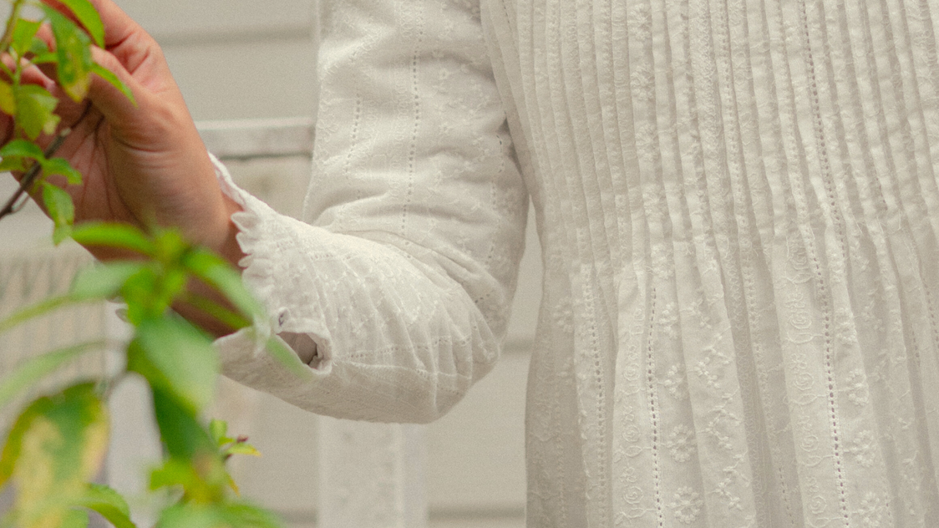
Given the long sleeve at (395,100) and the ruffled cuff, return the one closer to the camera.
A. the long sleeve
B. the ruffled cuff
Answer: B
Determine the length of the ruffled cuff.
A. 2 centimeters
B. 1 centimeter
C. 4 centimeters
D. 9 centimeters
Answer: D
